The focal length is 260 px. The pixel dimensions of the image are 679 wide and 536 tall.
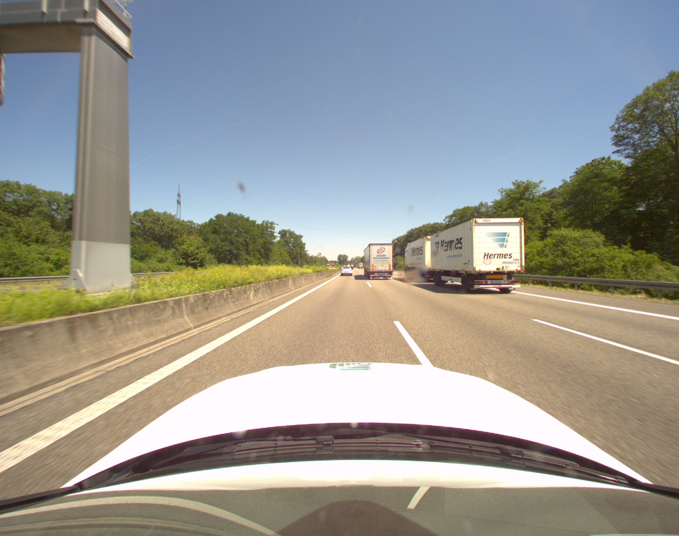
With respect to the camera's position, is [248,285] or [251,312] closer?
[251,312]

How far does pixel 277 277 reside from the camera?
14680 mm

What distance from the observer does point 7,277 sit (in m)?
20.5

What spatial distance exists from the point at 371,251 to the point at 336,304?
56.5ft

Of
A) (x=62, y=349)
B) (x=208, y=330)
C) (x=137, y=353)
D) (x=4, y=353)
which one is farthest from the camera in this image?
(x=208, y=330)

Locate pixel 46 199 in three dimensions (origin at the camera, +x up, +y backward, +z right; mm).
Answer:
(16701, -65901, -71497)

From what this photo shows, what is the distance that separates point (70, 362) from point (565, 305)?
13239 millimetres

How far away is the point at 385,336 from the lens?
5.60m

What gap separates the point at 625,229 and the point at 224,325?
56.9 metres

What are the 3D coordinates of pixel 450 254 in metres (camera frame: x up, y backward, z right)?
(0.83, -16.23, 6.97)

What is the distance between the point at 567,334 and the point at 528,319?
1.61m

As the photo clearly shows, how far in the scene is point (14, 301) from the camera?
408 cm

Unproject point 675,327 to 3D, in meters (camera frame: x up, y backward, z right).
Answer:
(-1.35, -5.85, 7.77)

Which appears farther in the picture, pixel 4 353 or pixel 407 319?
pixel 407 319

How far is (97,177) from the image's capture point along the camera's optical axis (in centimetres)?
599

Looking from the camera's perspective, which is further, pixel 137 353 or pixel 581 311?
pixel 581 311

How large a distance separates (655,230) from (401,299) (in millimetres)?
47088

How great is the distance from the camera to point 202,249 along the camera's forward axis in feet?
154

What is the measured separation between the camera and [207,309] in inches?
299

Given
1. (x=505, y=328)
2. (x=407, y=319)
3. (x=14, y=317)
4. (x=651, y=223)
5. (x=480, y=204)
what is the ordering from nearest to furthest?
(x=14, y=317), (x=505, y=328), (x=407, y=319), (x=651, y=223), (x=480, y=204)

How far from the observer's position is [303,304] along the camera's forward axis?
1072 centimetres

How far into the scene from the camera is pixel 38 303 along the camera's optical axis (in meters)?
3.94

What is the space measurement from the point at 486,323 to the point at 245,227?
6091cm
